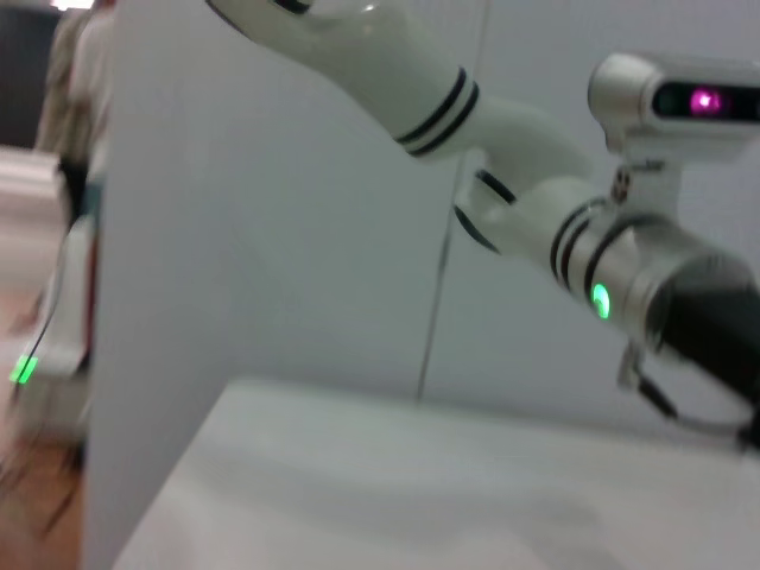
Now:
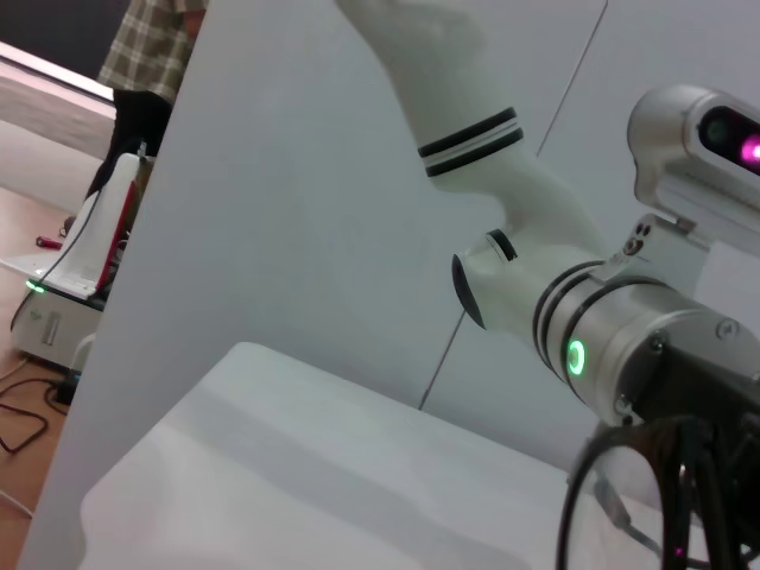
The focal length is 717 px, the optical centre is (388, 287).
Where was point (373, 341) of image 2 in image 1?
[356, 348]
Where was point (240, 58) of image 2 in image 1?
[159, 113]
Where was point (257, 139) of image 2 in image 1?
[195, 186]
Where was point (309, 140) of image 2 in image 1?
[245, 174]
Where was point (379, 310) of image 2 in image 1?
[354, 318]
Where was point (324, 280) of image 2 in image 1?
[295, 303]
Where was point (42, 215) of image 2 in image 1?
[12, 301]
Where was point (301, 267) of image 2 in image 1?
[269, 297]
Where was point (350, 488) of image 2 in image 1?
[366, 495]
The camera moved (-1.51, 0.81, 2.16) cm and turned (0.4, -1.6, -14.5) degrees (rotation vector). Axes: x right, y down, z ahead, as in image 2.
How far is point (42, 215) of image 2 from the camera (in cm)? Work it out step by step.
Same point in image 1: (12, 301)
Lens distortion: small
Without the rotation = (12, 301) rotated by (-0.4, 1.6, 14.5) degrees = (45, 215)
Disparity in x = 45 - 42 = 3 px, too small to triangulate
Estimated depth: about 281.6 cm
